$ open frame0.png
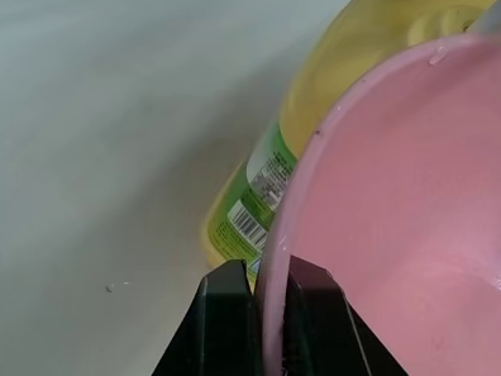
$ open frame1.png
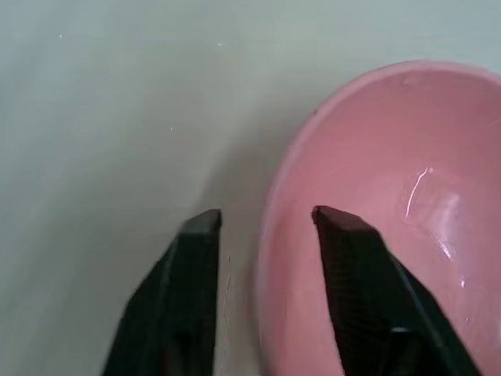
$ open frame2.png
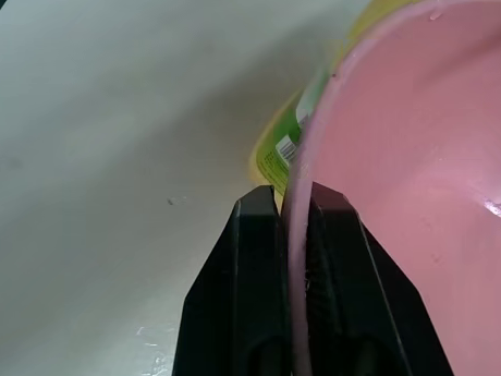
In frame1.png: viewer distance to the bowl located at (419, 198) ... 140 mm
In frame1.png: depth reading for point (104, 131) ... 148 mm
